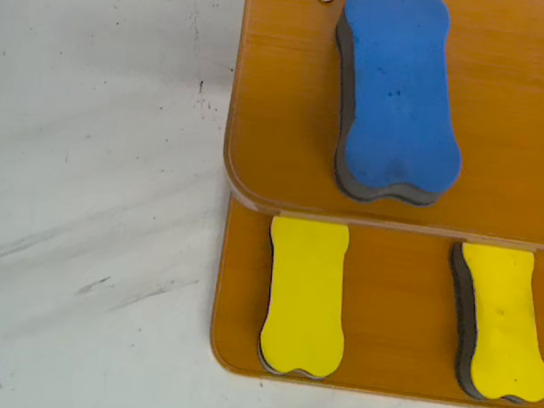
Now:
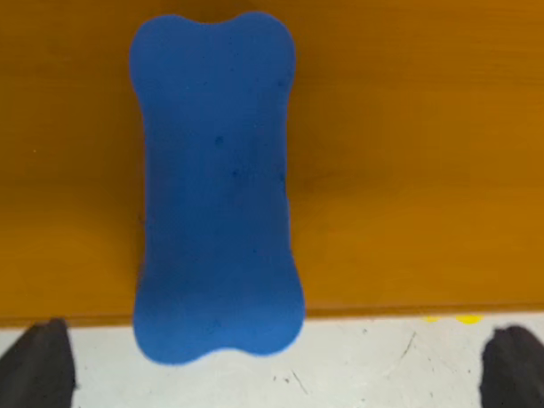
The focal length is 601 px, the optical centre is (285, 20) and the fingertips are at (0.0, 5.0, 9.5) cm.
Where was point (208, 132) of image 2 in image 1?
out of view
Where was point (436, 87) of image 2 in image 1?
out of view
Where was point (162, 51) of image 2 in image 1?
out of view
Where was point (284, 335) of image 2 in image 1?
out of view
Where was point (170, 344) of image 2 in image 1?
out of view
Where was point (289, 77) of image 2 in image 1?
out of view
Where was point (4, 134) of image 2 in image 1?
[522, 118]
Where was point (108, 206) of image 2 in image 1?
out of view
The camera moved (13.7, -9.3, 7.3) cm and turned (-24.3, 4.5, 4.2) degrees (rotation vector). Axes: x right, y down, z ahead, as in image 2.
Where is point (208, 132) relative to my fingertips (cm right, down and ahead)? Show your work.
In image 1: out of view, so can't triangulate
Depth ~ 13.3 cm
Right of the camera ~ -1.7 cm
Down from the camera ~ 2.3 cm
From the fingertips = (right, down, depth) - fingertips = (-1.7, 2.3, 13.3) - (0.0, 5.0, 9.5) = (-1.7, -2.7, 3.8) cm
Between the fingers? no
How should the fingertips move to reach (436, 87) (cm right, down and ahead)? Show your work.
In image 1: out of view, so can't triangulate
Depth ~ 16.3 cm
Right of the camera = (x - centre x) * depth / focal length = (436 - 285) * 16.3 / 601 = 4.1 cm
Down from the camera = (y - centre y) * depth / focal length = (87 - 20) * 16.3 / 601 = 1.8 cm
From the fingertips = (right, down, depth) - fingertips = (4.1, 1.8, 16.3) - (0.0, 5.0, 9.5) = (4.1, -3.2, 6.8) cm
Between the fingers? no
